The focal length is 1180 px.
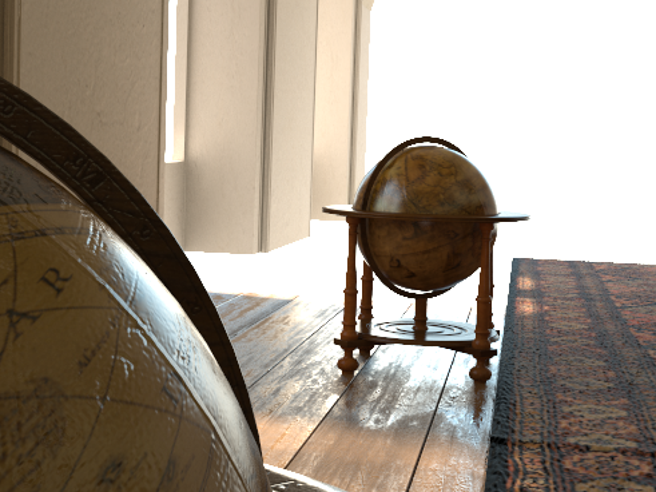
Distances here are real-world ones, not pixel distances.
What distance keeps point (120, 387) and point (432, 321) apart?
7202 millimetres

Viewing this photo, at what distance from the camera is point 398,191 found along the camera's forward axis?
706 cm

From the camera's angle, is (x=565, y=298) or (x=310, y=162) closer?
(x=565, y=298)

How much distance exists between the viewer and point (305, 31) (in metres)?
17.1

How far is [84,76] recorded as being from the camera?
8.58m

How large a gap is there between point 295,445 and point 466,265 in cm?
220

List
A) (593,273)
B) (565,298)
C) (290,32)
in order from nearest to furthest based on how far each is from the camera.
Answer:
1. (565,298)
2. (593,273)
3. (290,32)

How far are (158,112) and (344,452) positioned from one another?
18.7 ft

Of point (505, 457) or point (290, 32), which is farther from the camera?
point (290, 32)

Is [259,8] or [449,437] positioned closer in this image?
[449,437]

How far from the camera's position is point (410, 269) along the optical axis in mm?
7142

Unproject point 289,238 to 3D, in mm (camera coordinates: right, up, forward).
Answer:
(-551, 104, 16694)

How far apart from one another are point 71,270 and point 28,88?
7170 millimetres

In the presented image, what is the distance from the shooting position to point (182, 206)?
584 inches

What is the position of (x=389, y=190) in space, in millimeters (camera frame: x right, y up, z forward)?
(362, 331, 7096)

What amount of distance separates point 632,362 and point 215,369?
288 inches

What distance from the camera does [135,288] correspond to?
31.3 inches

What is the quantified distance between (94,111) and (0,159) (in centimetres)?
820

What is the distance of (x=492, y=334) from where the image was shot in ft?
24.2

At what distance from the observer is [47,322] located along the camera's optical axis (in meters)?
0.67

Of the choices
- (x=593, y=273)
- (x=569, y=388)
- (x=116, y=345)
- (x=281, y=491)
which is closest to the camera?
(x=116, y=345)

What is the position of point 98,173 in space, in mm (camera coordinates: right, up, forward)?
(-197, 62, 1001)

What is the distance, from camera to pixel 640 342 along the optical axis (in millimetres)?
8708
